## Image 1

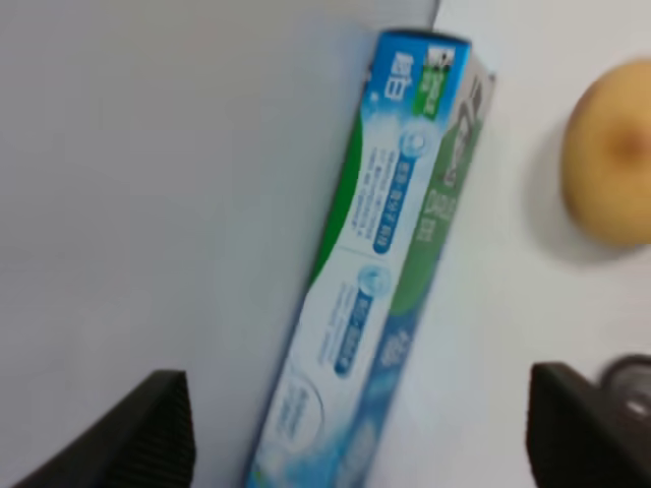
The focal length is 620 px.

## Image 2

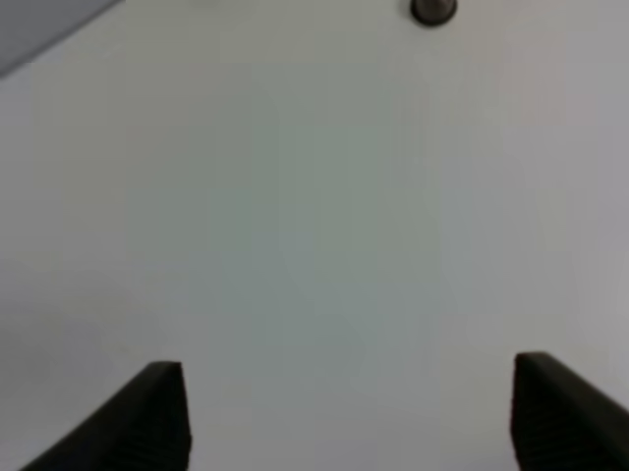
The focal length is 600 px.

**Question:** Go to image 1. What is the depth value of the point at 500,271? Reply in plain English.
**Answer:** That's 259 mm.

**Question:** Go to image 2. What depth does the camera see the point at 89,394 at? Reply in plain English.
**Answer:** It's roughly 393 mm from the lens.

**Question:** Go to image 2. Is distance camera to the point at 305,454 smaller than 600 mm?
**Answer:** Yep.

